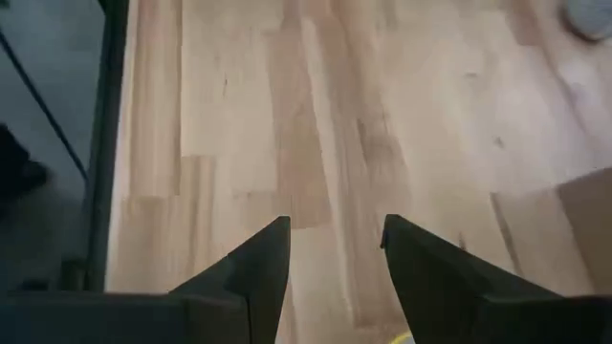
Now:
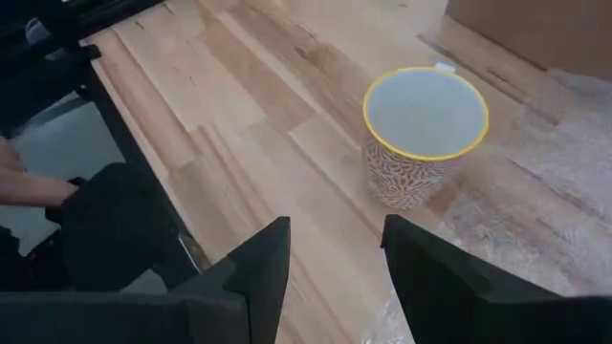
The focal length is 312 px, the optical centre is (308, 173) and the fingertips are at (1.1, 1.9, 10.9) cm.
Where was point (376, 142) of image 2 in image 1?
out of view
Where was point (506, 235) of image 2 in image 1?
out of view
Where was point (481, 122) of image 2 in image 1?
out of view
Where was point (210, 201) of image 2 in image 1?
[152, 255]
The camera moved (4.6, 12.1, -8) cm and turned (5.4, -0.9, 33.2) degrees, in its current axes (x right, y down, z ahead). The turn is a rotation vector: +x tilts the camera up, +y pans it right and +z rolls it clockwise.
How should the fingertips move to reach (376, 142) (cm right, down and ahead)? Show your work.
In image 1: out of view, so can't triangulate
Estimated depth ~ 21.9 cm
Right of the camera = (x - centre x) * depth / focal length = (376 - 308) * 21.9 / 312 = 4.8 cm
Down from the camera = (y - centre y) * depth / focal length = (142 - 173) * 21.9 / 312 = -2.2 cm
Offset = (right, down, depth) - fingertips = (4.8, -2.2, 21.9) - (1.1, 1.9, 10.9) = (3.7, -4.1, 11.0) cm
If I closed now, would that point be between the fingertips? no
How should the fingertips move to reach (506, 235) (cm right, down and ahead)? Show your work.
In image 1: out of view, so can't triangulate
Estimated depth ~ 27.2 cm
Right of the camera ~ 17.4 cm
Down from the camera ~ 5.5 cm
Offset = (right, down, depth) - fingertips = (17.4, 5.5, 27.2) - (1.1, 1.9, 10.9) = (16.3, 3.6, 16.3) cm
If I closed now, would that point be between the fingertips? no
